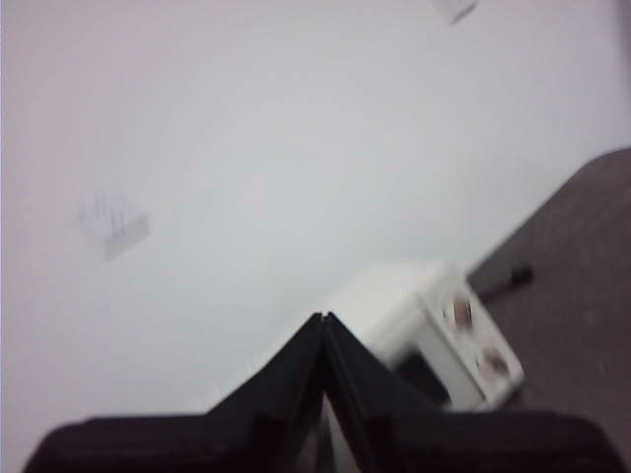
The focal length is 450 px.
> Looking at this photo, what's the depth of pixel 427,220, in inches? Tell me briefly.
Along the camera's viewing axis, pixel 427,220 is 37.0 inches out.
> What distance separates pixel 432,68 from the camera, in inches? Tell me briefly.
Along the camera's viewing axis, pixel 432,68 is 37.9 inches out.
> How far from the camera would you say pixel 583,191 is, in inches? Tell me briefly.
Looking through the camera, pixel 583,191 is about 37.8 inches away.
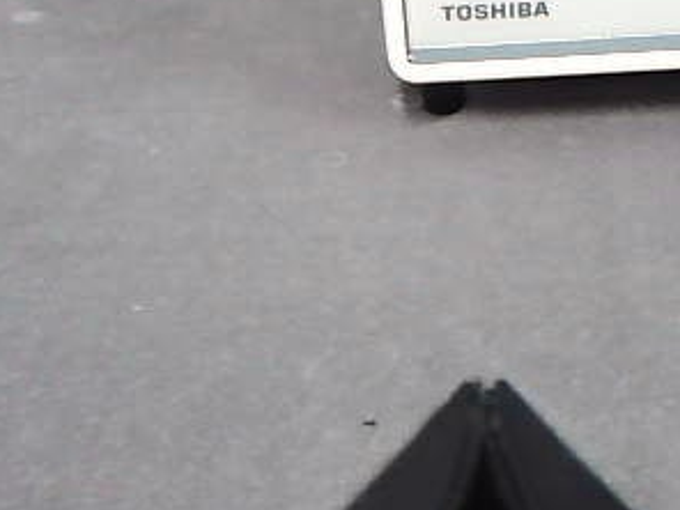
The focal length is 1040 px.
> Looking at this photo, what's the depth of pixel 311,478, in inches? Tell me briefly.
Along the camera's viewing axis, pixel 311,478 is 11.2 inches out.
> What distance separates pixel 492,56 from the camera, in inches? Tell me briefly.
Along the camera's viewing axis, pixel 492,56 is 15.8 inches out.
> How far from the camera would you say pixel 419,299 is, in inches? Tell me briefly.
Looking through the camera, pixel 419,299 is about 13.4 inches away.
